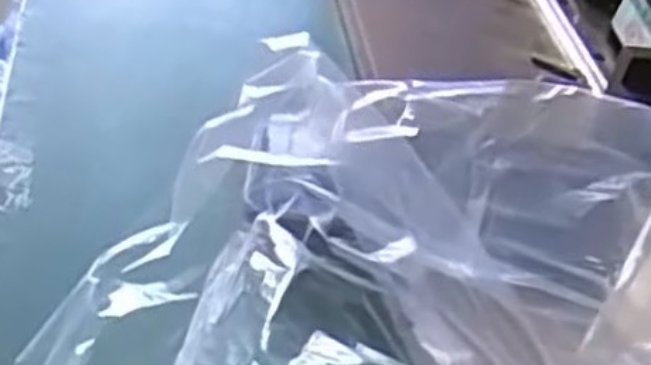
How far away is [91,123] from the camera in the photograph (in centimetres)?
49.3

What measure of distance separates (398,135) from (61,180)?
20.4 cm

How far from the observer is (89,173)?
459 millimetres

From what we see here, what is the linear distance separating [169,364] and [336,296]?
69mm

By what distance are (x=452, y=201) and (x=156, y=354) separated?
0.116m

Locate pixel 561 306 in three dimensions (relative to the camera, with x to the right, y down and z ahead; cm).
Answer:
(7.6, 4.0, 33.0)

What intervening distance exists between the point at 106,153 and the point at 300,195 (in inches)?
6.55

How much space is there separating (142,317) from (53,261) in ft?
0.237

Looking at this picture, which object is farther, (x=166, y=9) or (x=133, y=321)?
(x=166, y=9)

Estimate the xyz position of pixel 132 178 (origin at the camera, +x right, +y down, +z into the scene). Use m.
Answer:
(-0.091, -0.002, 0.455)

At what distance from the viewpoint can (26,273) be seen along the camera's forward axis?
1.295ft

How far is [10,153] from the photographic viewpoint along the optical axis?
456 millimetres

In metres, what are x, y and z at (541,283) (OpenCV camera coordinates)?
(0.069, 0.033, 0.328)

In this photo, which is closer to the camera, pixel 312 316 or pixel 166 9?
pixel 312 316

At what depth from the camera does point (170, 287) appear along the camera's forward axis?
358 mm

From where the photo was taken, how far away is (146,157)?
18.56 inches

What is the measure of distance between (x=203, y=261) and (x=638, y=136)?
0.159m

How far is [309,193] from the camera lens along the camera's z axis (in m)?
0.337

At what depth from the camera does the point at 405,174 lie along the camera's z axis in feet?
1.031

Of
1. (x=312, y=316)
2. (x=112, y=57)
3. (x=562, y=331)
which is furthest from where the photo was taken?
(x=112, y=57)

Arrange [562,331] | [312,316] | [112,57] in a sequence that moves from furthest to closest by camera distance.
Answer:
1. [112,57]
2. [562,331]
3. [312,316]

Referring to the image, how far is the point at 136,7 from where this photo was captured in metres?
0.585

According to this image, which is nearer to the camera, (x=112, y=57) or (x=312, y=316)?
(x=312, y=316)
